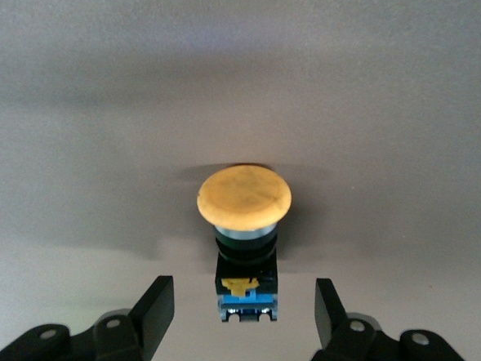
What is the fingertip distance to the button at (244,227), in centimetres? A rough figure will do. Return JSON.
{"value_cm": 6}

